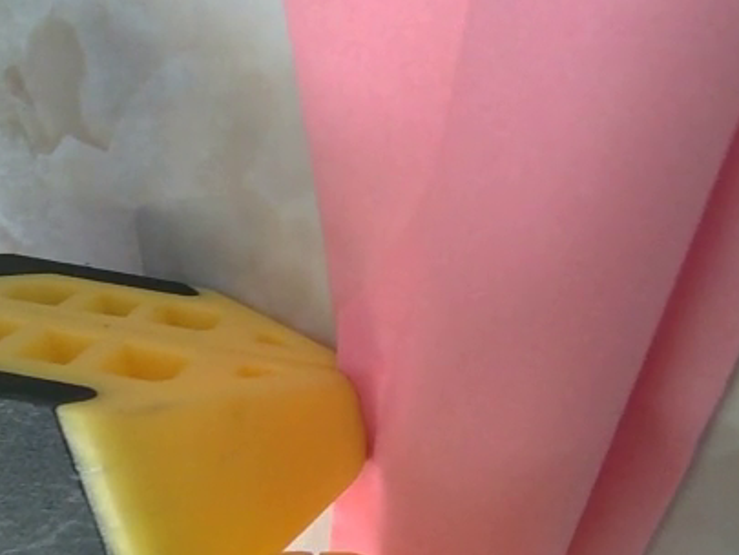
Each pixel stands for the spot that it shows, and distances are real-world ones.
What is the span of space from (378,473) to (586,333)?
0.04m

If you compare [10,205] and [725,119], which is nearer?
[725,119]

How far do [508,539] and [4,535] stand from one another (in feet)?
0.20

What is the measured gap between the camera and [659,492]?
0.255ft

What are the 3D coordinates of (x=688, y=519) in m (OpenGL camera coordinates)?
(0.033, -0.025, -0.076)

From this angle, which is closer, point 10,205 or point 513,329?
point 513,329

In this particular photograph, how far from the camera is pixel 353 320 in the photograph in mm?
101

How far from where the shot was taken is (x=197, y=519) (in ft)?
0.26

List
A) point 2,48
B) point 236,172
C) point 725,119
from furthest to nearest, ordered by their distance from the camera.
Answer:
point 2,48 → point 236,172 → point 725,119

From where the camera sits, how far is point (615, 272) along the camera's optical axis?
73mm

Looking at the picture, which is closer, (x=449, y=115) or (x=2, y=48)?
(x=449, y=115)

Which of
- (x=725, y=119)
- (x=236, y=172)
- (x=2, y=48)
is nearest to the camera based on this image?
(x=725, y=119)

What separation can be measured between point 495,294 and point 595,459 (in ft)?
0.07

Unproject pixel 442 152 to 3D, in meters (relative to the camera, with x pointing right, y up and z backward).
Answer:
(0.008, 0.014, -0.085)

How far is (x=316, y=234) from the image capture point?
10.4 centimetres

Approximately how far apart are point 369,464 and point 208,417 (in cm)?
2.9

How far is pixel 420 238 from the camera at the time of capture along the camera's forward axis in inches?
3.54

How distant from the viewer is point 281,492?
3.48 inches

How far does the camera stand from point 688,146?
0.216 ft

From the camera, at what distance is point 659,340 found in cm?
7.4

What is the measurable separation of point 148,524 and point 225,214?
2.19 inches

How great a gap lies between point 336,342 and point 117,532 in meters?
0.04

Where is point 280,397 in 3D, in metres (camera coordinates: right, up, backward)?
(-0.011, -0.015, -0.089)
